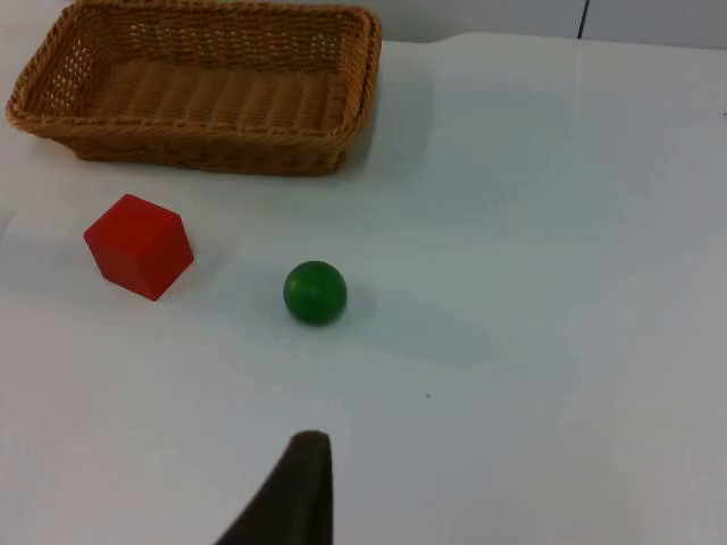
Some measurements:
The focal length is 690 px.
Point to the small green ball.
(315, 292)
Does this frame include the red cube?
yep
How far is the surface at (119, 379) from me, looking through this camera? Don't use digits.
eighteen inches
